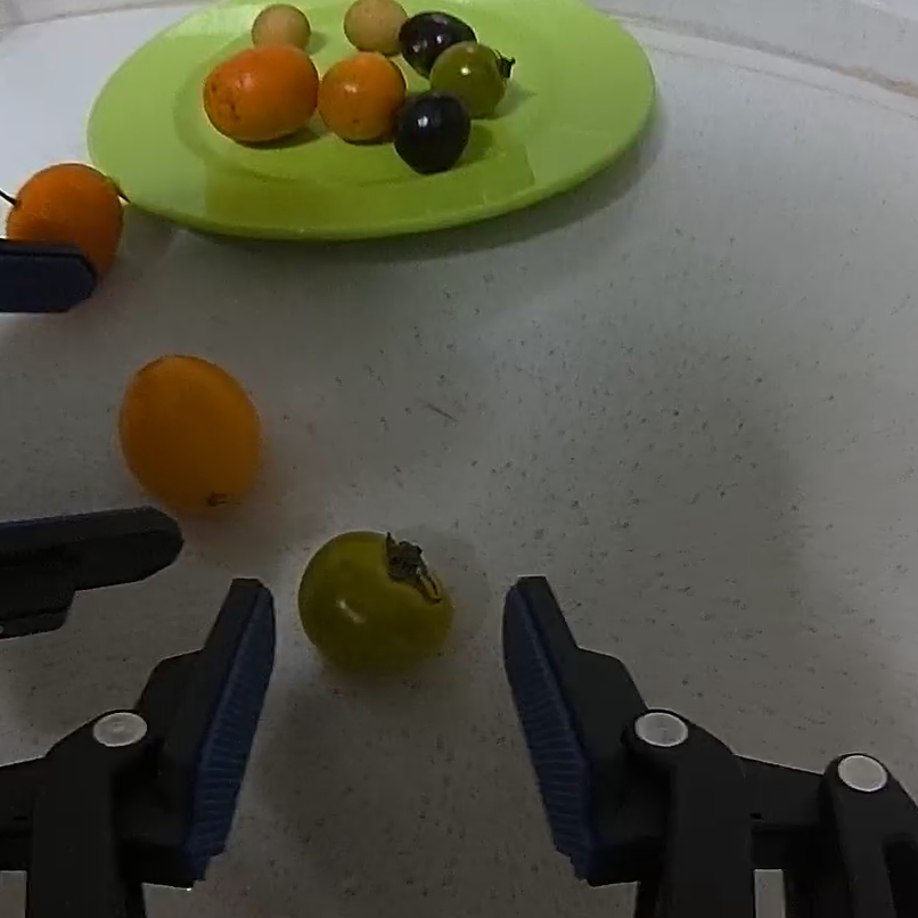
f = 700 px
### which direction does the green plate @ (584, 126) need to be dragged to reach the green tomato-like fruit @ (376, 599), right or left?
left

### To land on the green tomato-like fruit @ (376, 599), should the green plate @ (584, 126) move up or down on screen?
down

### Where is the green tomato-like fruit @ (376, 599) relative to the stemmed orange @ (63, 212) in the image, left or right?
right

